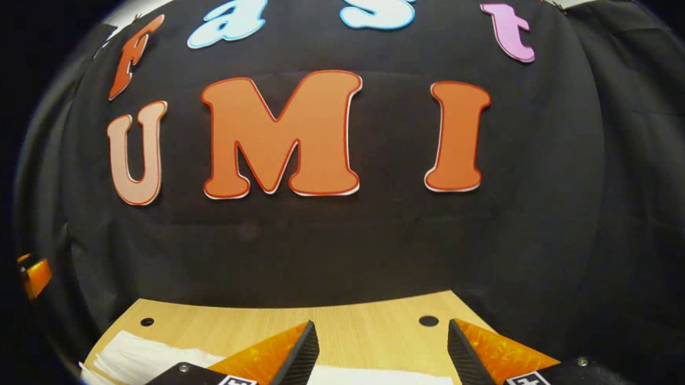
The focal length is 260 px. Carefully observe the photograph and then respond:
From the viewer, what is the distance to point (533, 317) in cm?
54.1

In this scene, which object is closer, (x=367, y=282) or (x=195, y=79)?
(x=195, y=79)

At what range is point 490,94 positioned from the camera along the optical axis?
54.2 cm

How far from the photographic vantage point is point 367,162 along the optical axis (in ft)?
1.835

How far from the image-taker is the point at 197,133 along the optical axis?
1.611 feet

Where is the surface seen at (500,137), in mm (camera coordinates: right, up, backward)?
(426, 185, -579)

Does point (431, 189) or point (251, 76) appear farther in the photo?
point (431, 189)

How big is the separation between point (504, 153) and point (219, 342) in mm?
969

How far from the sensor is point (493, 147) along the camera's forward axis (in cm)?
58.5

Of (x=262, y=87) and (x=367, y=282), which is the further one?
(x=367, y=282)

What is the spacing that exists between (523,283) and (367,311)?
1.691 ft

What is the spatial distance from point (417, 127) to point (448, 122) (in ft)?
0.284

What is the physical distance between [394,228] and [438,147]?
0.253 m

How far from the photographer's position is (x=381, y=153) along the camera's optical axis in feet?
1.837

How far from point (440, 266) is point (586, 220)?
49.8 centimetres

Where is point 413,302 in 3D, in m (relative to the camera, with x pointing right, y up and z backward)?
(0.204, -0.372, -0.655)

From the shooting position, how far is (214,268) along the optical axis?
0.594 m

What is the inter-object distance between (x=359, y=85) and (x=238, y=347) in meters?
0.747

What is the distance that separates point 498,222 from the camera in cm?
64.6

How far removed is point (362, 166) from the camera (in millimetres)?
560

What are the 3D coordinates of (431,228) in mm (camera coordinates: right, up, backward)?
(233, -106, -621)
